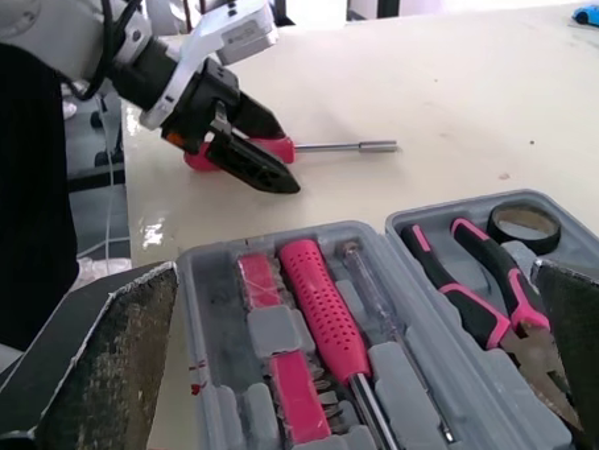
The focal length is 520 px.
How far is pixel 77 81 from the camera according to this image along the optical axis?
0.344 m

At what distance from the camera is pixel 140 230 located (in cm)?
34.9

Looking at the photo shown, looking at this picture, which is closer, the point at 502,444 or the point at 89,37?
the point at 502,444

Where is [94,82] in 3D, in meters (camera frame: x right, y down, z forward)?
(-0.135, -0.094, 0.342)

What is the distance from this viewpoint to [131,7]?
12.84 inches

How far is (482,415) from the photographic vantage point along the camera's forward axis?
0.683ft

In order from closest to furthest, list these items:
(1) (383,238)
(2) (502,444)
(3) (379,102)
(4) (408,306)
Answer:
1. (2) (502,444)
2. (4) (408,306)
3. (1) (383,238)
4. (3) (379,102)

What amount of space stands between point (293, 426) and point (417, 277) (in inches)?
4.36

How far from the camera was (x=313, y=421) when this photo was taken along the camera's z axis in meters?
0.208

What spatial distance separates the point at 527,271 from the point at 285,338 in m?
0.144

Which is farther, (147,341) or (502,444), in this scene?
(502,444)

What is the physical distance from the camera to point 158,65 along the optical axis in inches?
13.68

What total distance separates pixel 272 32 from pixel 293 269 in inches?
6.41

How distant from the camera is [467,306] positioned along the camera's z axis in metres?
0.261

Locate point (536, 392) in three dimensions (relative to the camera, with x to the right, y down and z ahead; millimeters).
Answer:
(104, 74, 221)

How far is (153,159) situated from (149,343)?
367 millimetres

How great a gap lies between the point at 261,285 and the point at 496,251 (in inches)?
5.36

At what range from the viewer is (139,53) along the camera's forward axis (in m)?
0.343

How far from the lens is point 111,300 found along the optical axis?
0.238ft

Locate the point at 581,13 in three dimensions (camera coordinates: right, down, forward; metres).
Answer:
(0.404, -0.303, 0.737)

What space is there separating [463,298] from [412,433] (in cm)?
8.5

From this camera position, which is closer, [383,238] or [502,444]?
[502,444]

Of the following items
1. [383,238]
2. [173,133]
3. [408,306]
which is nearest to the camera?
[408,306]
